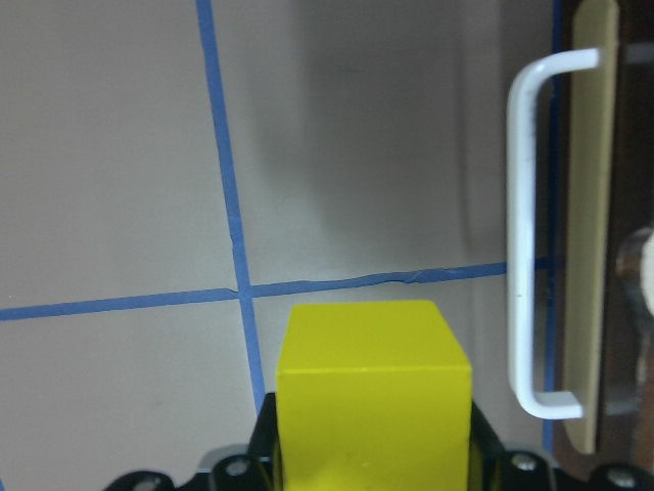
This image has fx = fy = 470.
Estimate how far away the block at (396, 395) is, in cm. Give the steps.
Actual span ≈ 5.1 cm
Opposite edges: (277, 395), (470, 395)
Apparent span = 470 − 277 = 193 px
Depth = focal length × actual span / apparent span = 470 × 5.1 / 193 = 12.4 cm
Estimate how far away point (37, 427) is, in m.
0.398
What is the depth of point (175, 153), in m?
0.342
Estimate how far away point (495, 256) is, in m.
0.369
